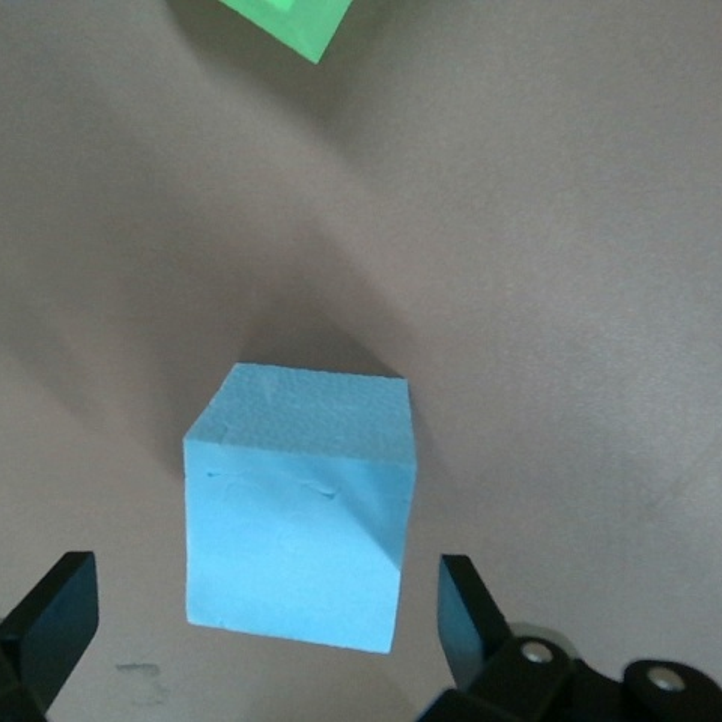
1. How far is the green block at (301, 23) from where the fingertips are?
around 14.3 centimeters
